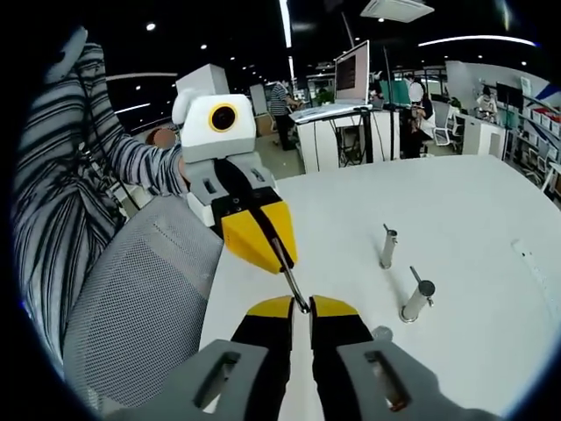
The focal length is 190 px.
Which of the two, the spot at pixel [215, 74] or the spot at pixel [236, 263], is further from the camera?
A. the spot at pixel [215, 74] B. the spot at pixel [236, 263]
A.
how far between the spot at pixel [297, 320] and the spot at pixel [215, 74]
A. 874.0 centimetres B. 436.3 centimetres
B.
Pick the nearer of the spot at pixel [265, 124] and the spot at pixel [387, 250].
A. the spot at pixel [265, 124] B. the spot at pixel [387, 250]
B.
What is the depth value of the spot at pixel [297, 320]?
A. 4.3 centimetres B. 9.3 centimetres C. 2.0 centimetres D. 20.2 centimetres
D.
Need the camera-distance difference: the spot at pixel [346, 91] minus the spot at pixel [191, 306].
A. 92.4 centimetres B. 36.4 centimetres C. 58.0 centimetres
B.
